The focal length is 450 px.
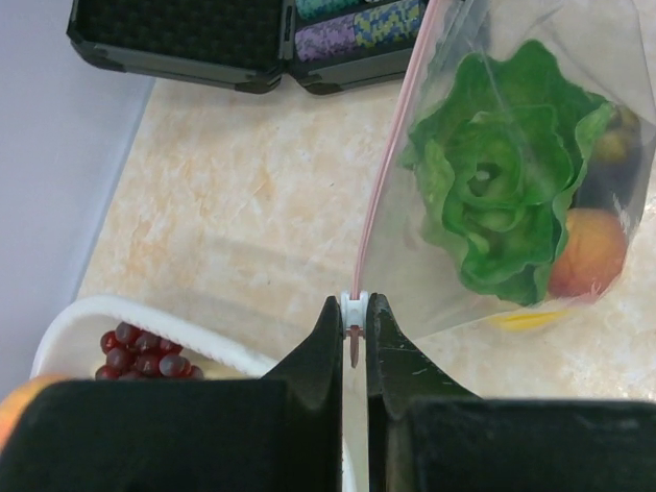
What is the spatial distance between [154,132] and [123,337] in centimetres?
34.9

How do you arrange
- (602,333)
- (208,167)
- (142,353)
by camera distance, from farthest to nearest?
(208,167) → (142,353) → (602,333)

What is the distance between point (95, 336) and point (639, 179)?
0.514 metres

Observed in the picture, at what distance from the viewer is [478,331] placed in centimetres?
39.8

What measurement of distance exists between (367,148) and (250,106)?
18.1 cm

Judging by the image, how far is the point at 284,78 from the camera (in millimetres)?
560

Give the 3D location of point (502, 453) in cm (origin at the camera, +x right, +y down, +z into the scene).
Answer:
(1.2, 1.5, 3.1)

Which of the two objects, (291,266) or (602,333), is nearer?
(602,333)

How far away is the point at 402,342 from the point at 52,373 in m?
0.446

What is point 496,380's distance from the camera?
0.384 m

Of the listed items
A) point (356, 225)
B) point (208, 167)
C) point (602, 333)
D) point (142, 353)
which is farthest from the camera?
point (208, 167)

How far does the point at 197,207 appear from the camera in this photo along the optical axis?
1.922 feet

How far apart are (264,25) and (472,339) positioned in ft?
1.339

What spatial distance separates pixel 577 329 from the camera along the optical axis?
36.2cm

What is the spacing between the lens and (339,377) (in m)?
0.083

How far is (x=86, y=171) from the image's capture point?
0.659 m

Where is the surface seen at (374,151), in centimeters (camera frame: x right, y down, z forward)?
(5.1, -10.1, 48.3)

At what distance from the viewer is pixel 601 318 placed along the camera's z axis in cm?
35.6

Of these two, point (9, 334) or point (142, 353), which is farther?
point (9, 334)

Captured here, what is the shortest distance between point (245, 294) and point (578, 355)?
0.346 m

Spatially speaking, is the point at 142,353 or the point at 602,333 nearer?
the point at 602,333

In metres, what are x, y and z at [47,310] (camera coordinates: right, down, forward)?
(-0.397, 0.091, 0.663)

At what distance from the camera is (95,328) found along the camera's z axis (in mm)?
439
